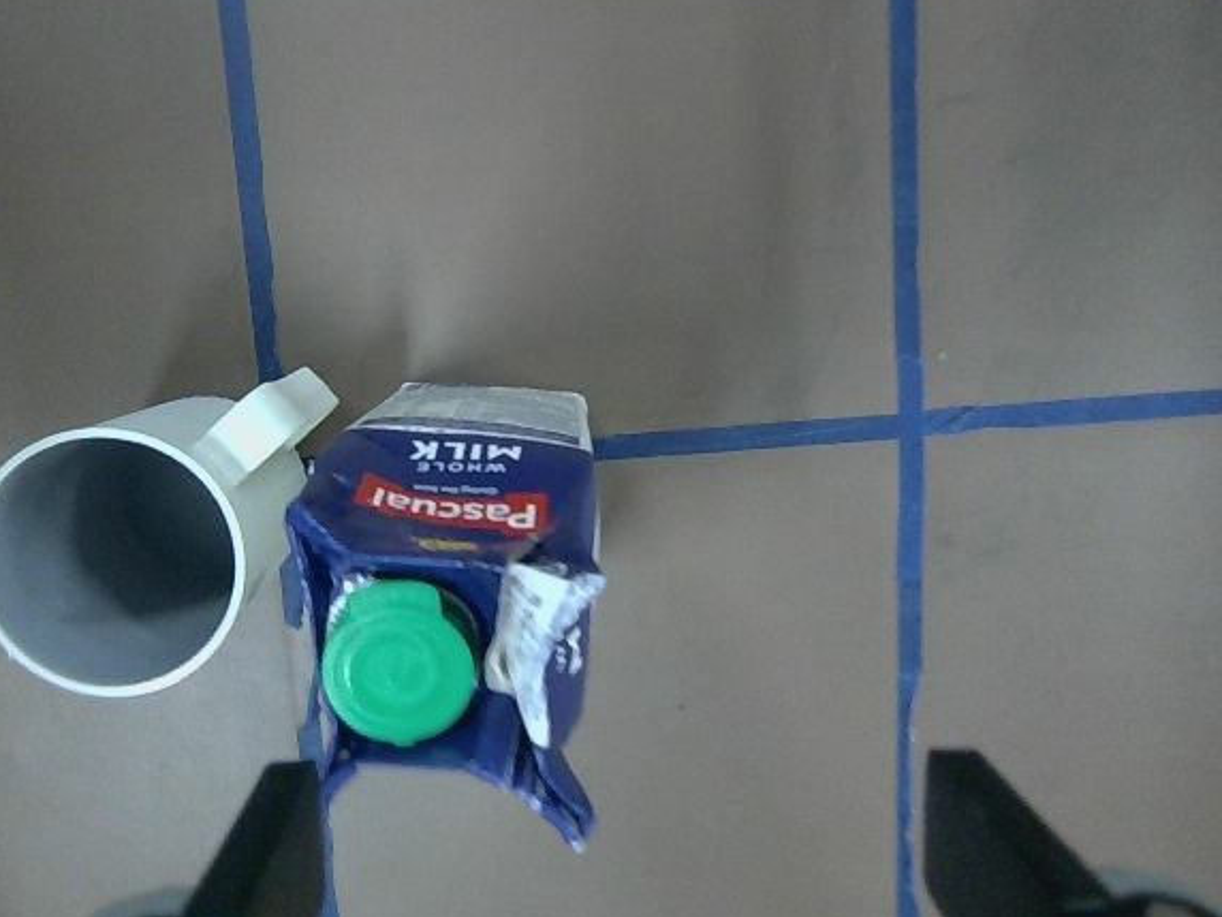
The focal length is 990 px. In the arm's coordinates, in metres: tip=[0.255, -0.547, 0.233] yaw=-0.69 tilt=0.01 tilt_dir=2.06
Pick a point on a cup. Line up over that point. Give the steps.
Cup: at (122, 539)
Spot straight below the gripper: (582, 513)
Offset right in the picture ≈ -0.174 m
Offset up in the picture ≈ -0.004 m
Picture right, in the arm's axes = (cos(yaw), sin(yaw)) = (cos(-0.69), sin(-0.69)) = (0.771, -0.637)
Picture up, in the arm's axes = (-sin(yaw), cos(yaw)) = (0.637, 0.771)
Move = offset right × picture right + offset up × picture up = -0.174 × (0.771, -0.637) + (-0.004) × (0.637, 0.771) = (-0.137, 0.108) m
Goal = tip + move = (0.255, -0.547) + (-0.137, 0.108) = (0.118, -0.439) m
Length of the move = √((-0.137)² + 0.108²) = 0.174 m
Lined up already (within 0.02 m)? 0.174 ≥ 0.02, so no
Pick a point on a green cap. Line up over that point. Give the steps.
Green cap: at (398, 663)
Spot straight below the gripper: (582, 513)
Offset right in the picture ≈ -0.040 m
Offset up in the picture ≈ 0.008 m, after correcting for the viewing angle (in raw pixels, the point is below the landing spot)
Picture right, in the arm's axes = (cos(yaw), sin(yaw)) = (cos(-0.69), sin(-0.69)) = (0.771, -0.637)
Picture up, in the arm's axes = (-sin(yaw), cos(yaw)) = (0.637, 0.771)
Move = offset right × picture right + offset up × picture up = -0.040 × (0.771, -0.637) + 0.008 × (0.637, 0.771) = (-0.026, 0.032) m
Goal = tip + move = (0.255, -0.547) + (-0.026, 0.032) = (0.229, -0.515) m
Length of the move = √((-0.026)² + 0.032²) = 0.041 m
Lined up already (within 0.02 m)? 0.041 ≥ 0.02, so no
